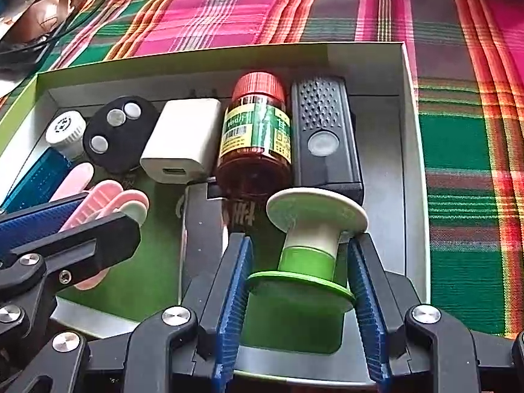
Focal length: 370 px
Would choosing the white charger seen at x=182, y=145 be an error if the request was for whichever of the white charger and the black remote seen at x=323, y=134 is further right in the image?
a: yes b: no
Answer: a
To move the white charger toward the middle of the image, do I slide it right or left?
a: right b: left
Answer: a
